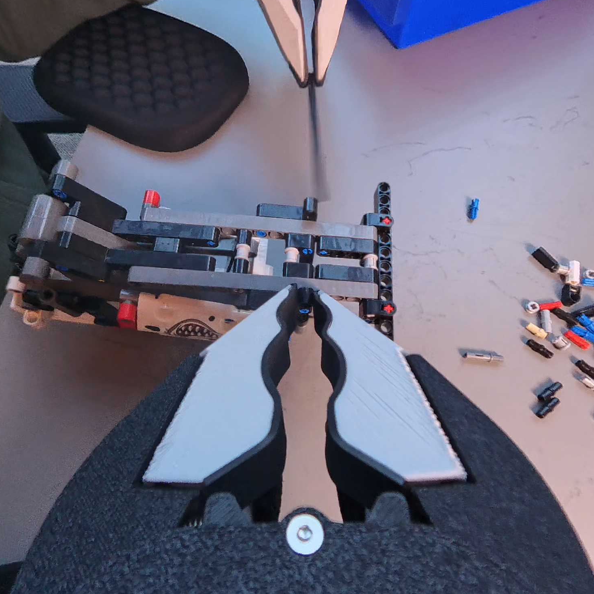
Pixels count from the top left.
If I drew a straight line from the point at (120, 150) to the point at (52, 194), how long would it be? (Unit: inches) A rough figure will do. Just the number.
6
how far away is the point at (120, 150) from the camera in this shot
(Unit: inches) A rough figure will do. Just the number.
11
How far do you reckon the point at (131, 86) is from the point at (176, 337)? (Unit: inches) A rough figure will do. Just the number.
8
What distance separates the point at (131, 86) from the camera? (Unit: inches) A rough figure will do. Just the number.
11
